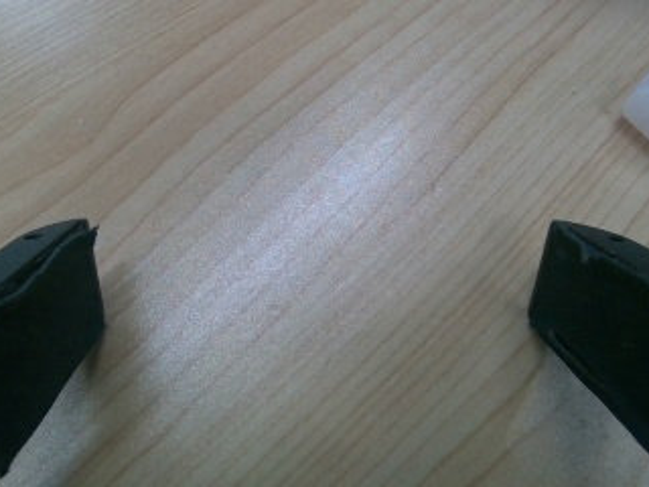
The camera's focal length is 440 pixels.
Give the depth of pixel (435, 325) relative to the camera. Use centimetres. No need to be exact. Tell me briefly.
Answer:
The depth is 10 centimeters.
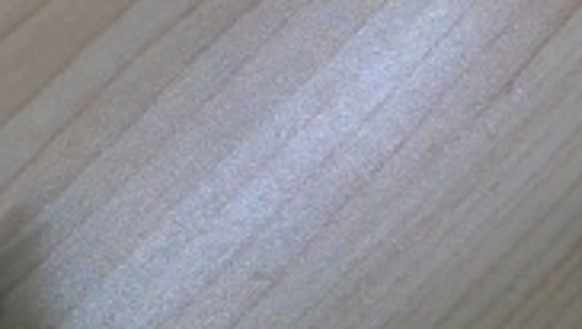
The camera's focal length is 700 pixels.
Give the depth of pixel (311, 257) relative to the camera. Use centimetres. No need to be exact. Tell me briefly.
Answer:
The depth is 10 centimeters.
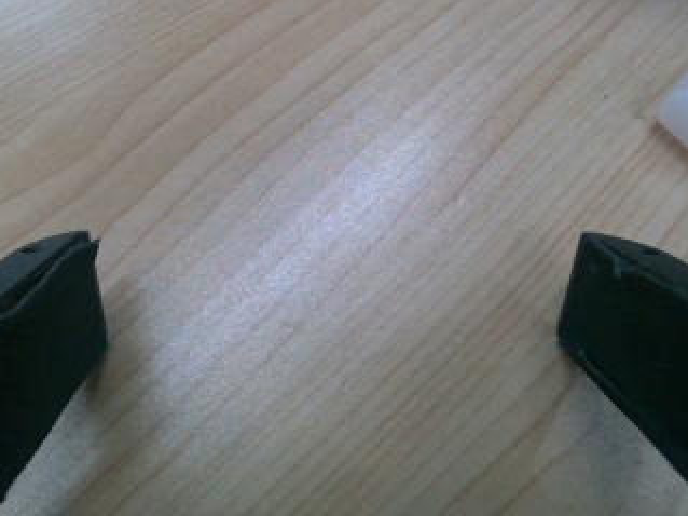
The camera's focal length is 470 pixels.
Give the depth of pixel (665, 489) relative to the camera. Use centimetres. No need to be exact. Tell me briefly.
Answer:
The depth is 9 centimeters.
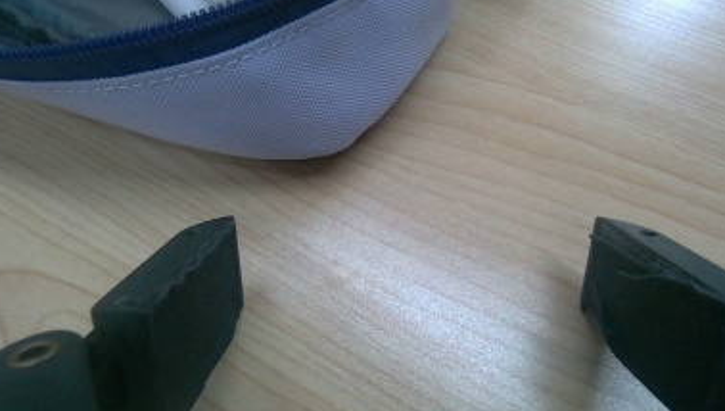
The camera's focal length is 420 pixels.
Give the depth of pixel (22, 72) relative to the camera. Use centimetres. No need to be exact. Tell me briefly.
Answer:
The depth is 9 centimeters.
